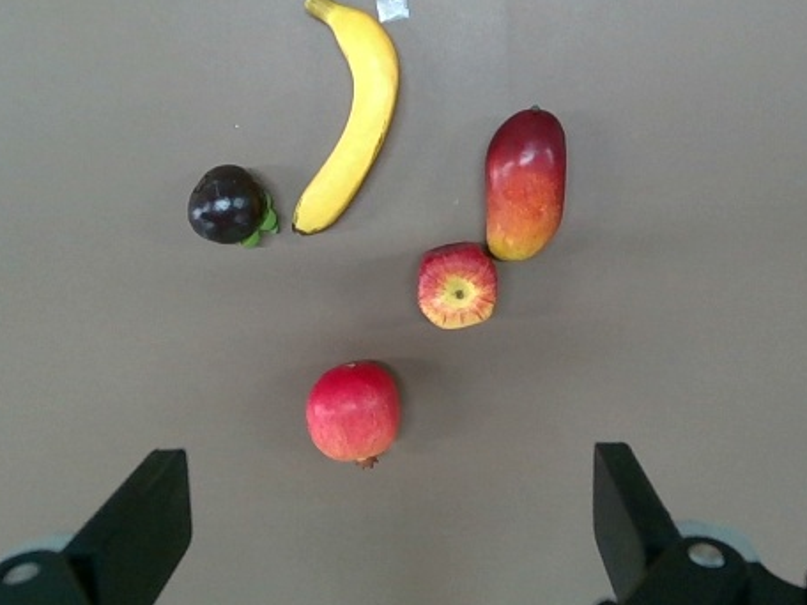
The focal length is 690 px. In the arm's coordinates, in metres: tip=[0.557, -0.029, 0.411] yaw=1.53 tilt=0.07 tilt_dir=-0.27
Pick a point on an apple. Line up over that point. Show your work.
Apple: at (455, 273)
Where the gripper would land: (434, 199)
Gap right in the picture ≈ 0.016 m
Gap up in the picture ≈ -0.048 m
Picture right, in the arm's axes = (cos(yaw), sin(yaw)) = (cos(1.53), sin(1.53)) = (0.041, 0.999)
Picture up, in the arm's axes = (-sin(yaw), cos(yaw)) = (-0.999, 0.041)
Move = gap right · picture right + gap up · picture up = 0.016 · (0.041, 0.999) + (-0.048) · (-0.999, 0.041) = (0.049, 0.014) m
Goal = tip + move = (0.557, -0.029) + (0.049, 0.014) = (0.606, -0.015) m
Length of the move = √(0.049² + 0.014²) = 0.051 m
Lined up before moving (within 0.02 m)? 0.051 ≥ 0.02, so no
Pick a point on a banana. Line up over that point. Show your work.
Banana: at (365, 43)
Where the gripper would land: (434, 199)
Gap right in the picture ≈ -0.051 m
Gap up in the picture ≈ 0.128 m
Picture right, in the arm's axes = (cos(yaw), sin(yaw)) = (cos(1.53), sin(1.53)) = (0.041, 0.999)
Picture up, in the arm's axes = (-sin(yaw), cos(yaw)) = (-0.999, 0.041)
Move = gap right · picture right + gap up · picture up = -0.051 · (0.041, 0.999) + 0.128 · (-0.999, 0.041) = (-0.130, -0.046) m
Goal = tip + move = (0.557, -0.029) + (-0.130, -0.046) = (0.427, -0.075) m
Length of the move = √((-0.130)² + (-0.046)²) = 0.138 m
Lined up before moving (within 0.02 m)? 0.138 ≥ 0.02, so no
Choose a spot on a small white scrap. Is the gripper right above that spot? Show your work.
Small white scrap: at (391, 4)
Where the gripper would land: (434, 199)
Gap right in the picture ≈ -0.032 m
Gap up in the picture ≈ 0.160 m
Picture right, in the arm's axes = (cos(yaw), sin(yaw)) = (cos(1.53), sin(1.53)) = (0.041, 0.999)
Picture up, in the arm's axes = (-sin(yaw), cos(yaw)) = (-0.999, 0.041)
Move = gap right · picture right + gap up · picture up = -0.032 · (0.041, 0.999) + 0.160 · (-0.999, 0.041) = (-0.161, -0.025) m
Goal = tip + move = (0.557, -0.029) + (-0.161, -0.025) = (0.396, -0.054) m
Length of the move = √((-0.161)² + (-0.025)²) = 0.163 m
Lined up (within 0.02 m)? 0.163 ≥ 0.02, so no
